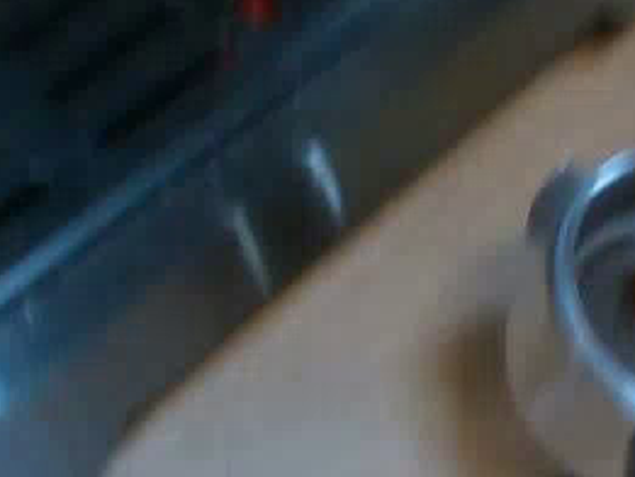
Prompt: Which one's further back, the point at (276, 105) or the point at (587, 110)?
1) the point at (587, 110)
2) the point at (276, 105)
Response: 1

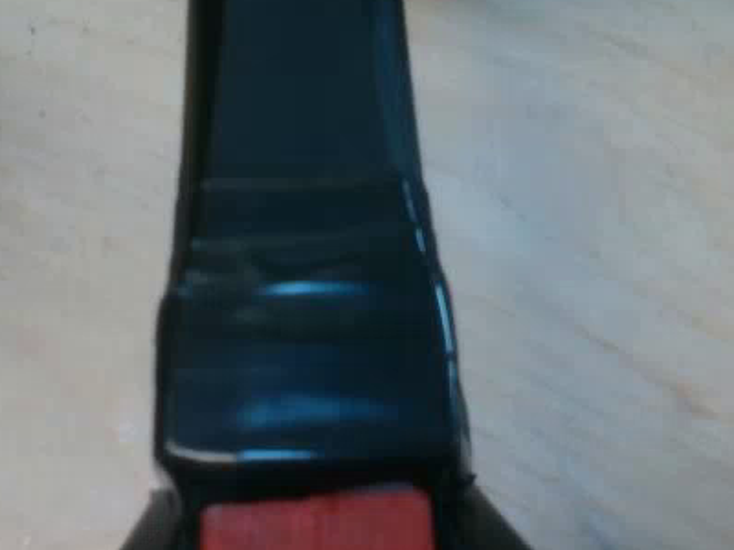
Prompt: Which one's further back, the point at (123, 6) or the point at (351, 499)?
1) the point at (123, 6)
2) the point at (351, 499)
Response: 1

